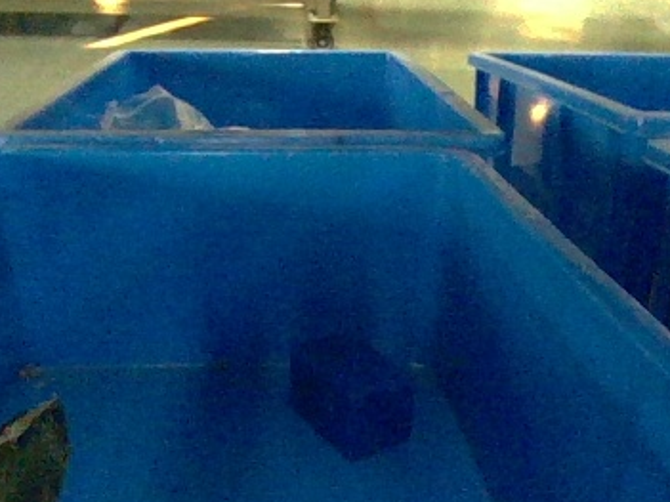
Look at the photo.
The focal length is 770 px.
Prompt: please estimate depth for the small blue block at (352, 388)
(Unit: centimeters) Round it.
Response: 44 cm

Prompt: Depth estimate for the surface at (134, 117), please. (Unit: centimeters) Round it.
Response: 75 cm

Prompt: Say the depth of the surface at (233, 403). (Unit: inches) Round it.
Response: 19 in

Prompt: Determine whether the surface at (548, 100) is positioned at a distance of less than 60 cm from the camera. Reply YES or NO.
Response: NO

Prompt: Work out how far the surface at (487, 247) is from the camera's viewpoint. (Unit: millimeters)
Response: 420 mm

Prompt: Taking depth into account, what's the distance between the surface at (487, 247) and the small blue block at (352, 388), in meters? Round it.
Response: 0.11 m

